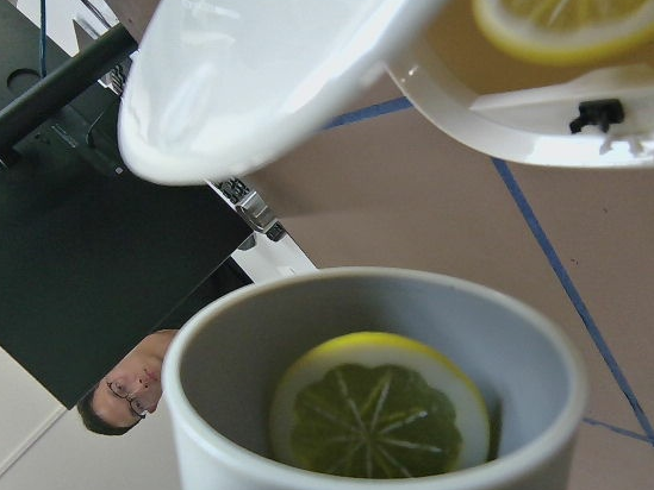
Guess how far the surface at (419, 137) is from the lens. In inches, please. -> 17.1 inches
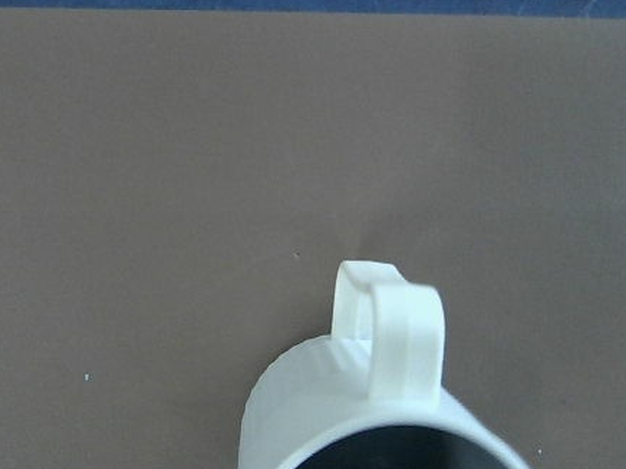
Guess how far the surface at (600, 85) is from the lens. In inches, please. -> 10.5 inches
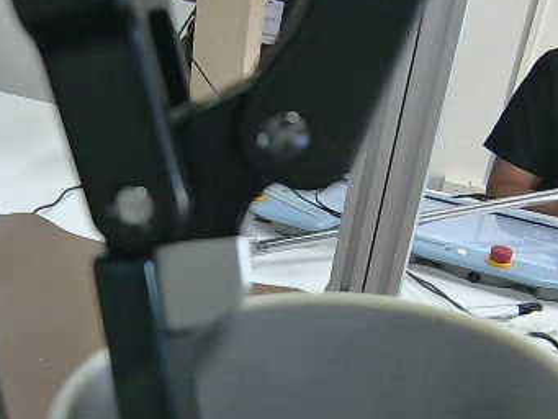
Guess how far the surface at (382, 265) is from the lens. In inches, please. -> 25.5 inches
